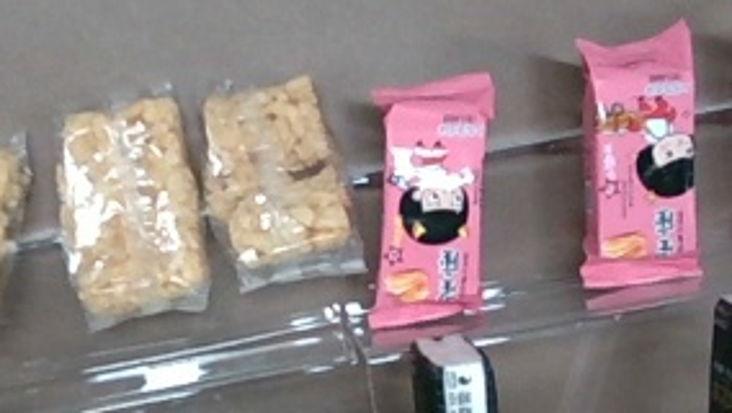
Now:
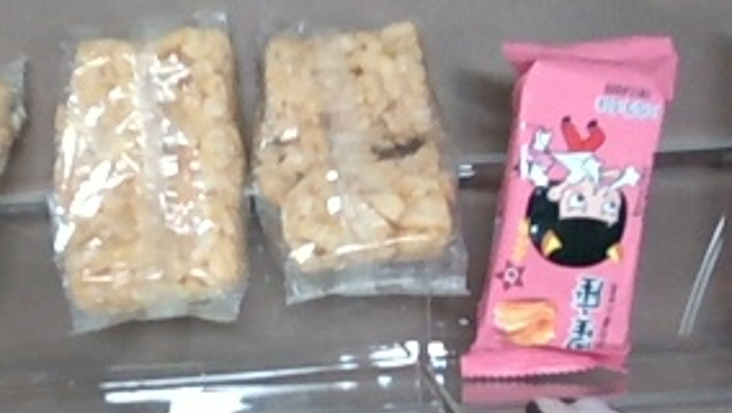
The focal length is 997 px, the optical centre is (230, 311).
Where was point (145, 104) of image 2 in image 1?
[121, 160]
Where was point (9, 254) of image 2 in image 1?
[32, 278]
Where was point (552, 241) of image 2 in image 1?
[419, 228]
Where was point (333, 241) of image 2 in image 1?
[268, 245]
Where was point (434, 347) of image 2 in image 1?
[351, 307]
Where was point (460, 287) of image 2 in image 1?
[361, 267]
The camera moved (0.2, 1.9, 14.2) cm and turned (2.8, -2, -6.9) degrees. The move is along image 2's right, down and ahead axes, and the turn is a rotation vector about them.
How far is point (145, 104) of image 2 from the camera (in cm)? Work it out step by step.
Match in image 1: (121, 160)
Lens distortion: small
Without the rotation = (121, 160) rotated by (-2.8, 2, 6.9) degrees = (172, 200)
Parallax in y = 200 - 104 = 96 px
Pixels from centre = 200 - 311 = -111 px
Depth = (focal length * move down - pixels from centre * move ahead) / parallax = (997 * 1.9 - (-111) * 14.2) / 96 = (1894.3 - (-1576.2)) / 96 = 3470.5 / 96 = 36.2 cm
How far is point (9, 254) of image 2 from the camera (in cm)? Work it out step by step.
Match in image 1: (32, 278)
Lens distortion: small
Without the rotation = (32, 278) rotated by (-2.8, 2, 6.9) degrees = (70, 305)
Parallax in x = 70 - 9 = 61 px
Pixels from centre = 70 - 230 = -160 px
Depth = (focal length * move right - pixels from centre * move ahead) / parallax = (997 * 0.2 - (-160) * 14.2) / 61 = (199.4 - (-2272)) / 61 = 2471.4 / 61 = 40.5 cm
